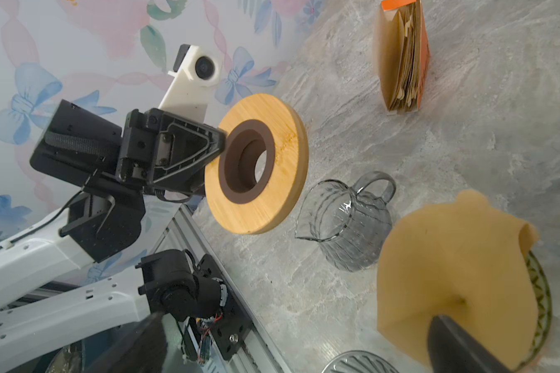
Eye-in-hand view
In which direction and by how much should the end effector translate sideways to align with the round wooden disc at column 253, row 216?
1) right: 30 mm 2) left: 30 mm
2
In the direction the gripper is pointing, how far off is the round wooden disc at column 253, row 216?
1) 47 mm 2) 103 mm
2
how much do we shift the wrist sideways to center the fingers on the handle
1) left: 118 mm 2) right: 118 mm
2
How far to go forward till I'm level with the handle?
1) 1515 mm 2) 314 mm 3) 897 mm 4) 531 mm
2
